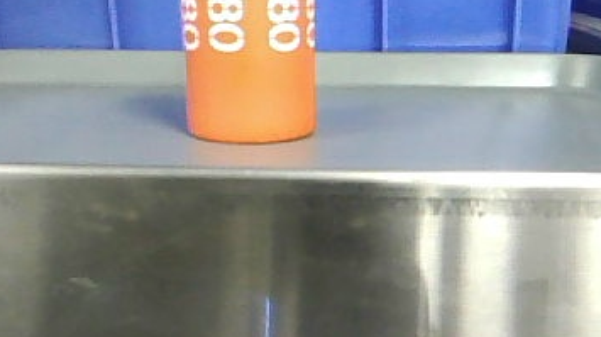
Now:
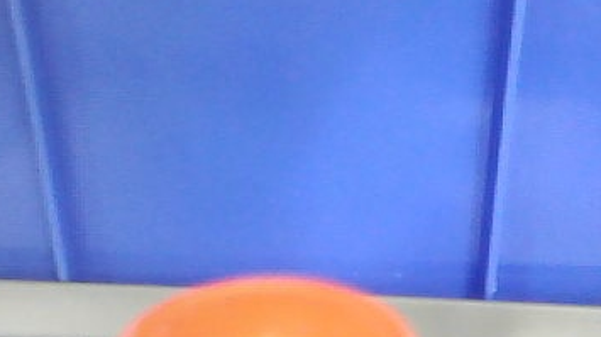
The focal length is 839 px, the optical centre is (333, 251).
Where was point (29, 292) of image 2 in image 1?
[95, 54]
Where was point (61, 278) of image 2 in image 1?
[115, 48]
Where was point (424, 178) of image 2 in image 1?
out of view
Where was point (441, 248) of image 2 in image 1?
[353, 25]
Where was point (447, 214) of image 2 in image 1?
[356, 1]
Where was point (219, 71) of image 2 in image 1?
out of view
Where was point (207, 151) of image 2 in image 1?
out of view
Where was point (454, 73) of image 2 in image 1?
out of view
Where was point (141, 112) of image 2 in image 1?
out of view
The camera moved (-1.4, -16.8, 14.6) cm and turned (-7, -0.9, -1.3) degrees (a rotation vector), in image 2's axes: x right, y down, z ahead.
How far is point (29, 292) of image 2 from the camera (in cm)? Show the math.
In image 1: (95, 54)
Lens distortion: small
Without the rotation = (95, 54) rotated by (7, 0.9, 1.3) degrees = (106, -62)
Parallax in y = -62 - 292 = -354 px
Pixels from centre = -62 - 251 = -313 px
Depth = (focal length × move down - pixels from centre × move ahead) / parallax = (839 × (-16.8) - (-313) × 14.6) / (-354) = (-14095.2 - (-4569.8)) / (-354) = -9525.4 / (-354) = 26.9 cm
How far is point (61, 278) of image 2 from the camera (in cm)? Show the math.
In image 1: (115, 48)
Lens distortion: small
Without the rotation = (115, 48) rotated by (7, 0.9, 1.3) degrees = (127, -68)
Parallax in y = -68 - 278 = -346 px
Pixels from centre = -68 - 251 = -319 px
Depth = (focal length × move down - pixels from centre × move ahead) / parallax = (839 × (-16.8) - (-319) × 14.6) / (-346) = (-14095.2 - (-4657.4)) / (-346) = -9437.8 / (-346) = 27.3 cm
